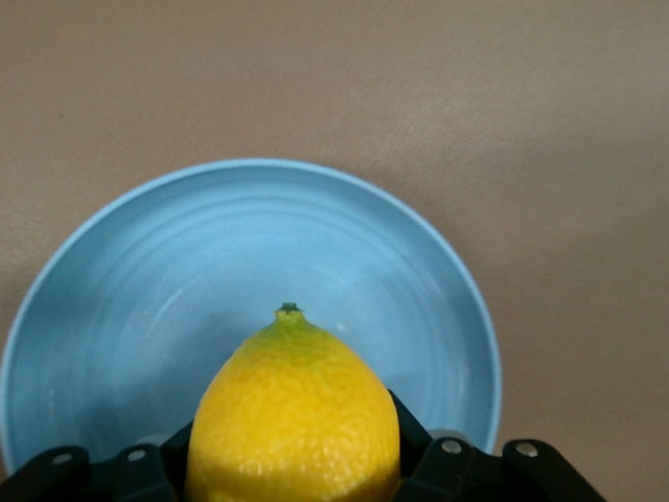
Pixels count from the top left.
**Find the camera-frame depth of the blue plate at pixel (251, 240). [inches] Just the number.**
6.6

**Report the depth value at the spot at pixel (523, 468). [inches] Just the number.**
3.8

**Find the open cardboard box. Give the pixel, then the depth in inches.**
Open cardboard box not visible

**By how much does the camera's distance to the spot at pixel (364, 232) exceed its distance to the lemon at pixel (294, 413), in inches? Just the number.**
2.9

